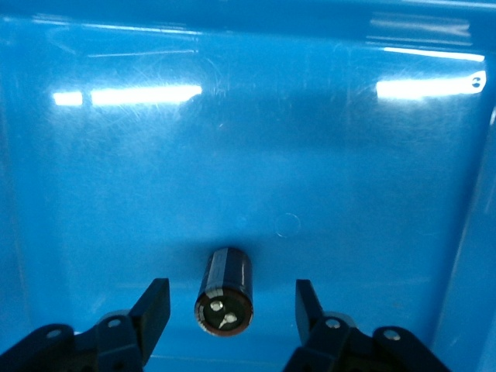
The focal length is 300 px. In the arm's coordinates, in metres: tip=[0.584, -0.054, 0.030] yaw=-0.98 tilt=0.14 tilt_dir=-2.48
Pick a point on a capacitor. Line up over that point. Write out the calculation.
Capacitor: pixel (225, 291)
Where the gripper would land: (231, 302)
Gap right in the image: about -0.002 m
Gap up in the image: about 0.012 m
Image right, in the arm's axes = (cos(yaw), sin(yaw)) = (cos(-0.98), sin(-0.98)) = (0.557, -0.830)
Image up, in the arm's axes = (-sin(yaw), cos(yaw)) = (0.830, 0.557)
Move = gap right * image right + gap up * image up = -0.002 * (0.557, -0.830) + 0.012 * (0.830, 0.557) = (0.009, 0.008) m
Target = tip + move = (0.584, -0.054) + (0.009, 0.008) = (0.593, -0.046) m
Distance to move = sqrt(0.009^2 + 0.008^2) = 0.012 m
Already lined up (within 0.02 m)? 0.012 < 0.02, so yes
